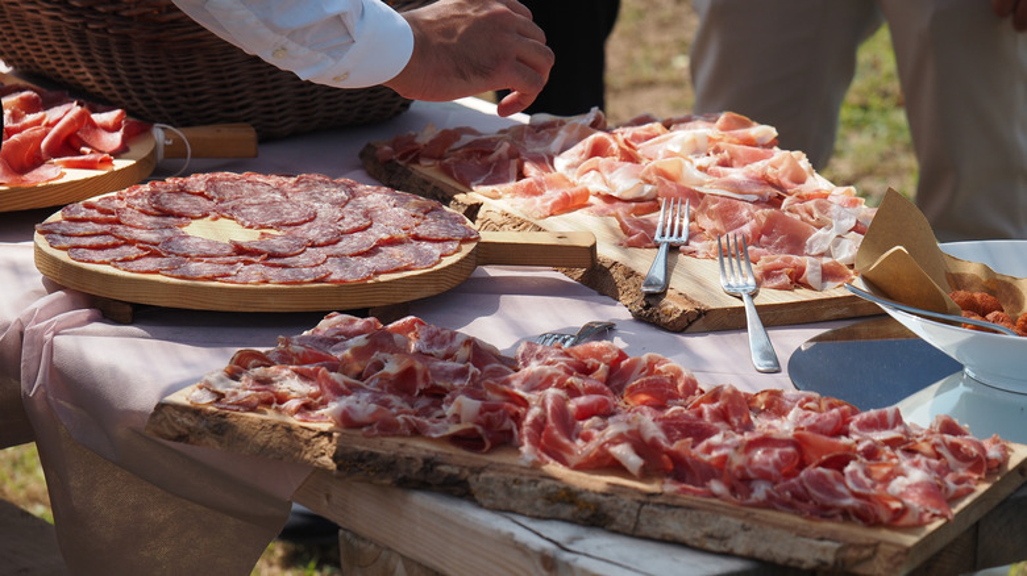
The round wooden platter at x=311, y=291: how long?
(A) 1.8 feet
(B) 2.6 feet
(A) 1.8 feet
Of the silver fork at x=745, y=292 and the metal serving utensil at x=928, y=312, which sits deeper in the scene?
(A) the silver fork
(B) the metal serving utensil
(A) the silver fork
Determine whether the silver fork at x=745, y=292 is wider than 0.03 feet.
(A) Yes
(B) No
(A) Yes
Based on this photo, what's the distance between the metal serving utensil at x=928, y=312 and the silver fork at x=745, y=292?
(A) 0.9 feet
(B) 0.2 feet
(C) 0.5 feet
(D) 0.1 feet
(A) 0.9 feet
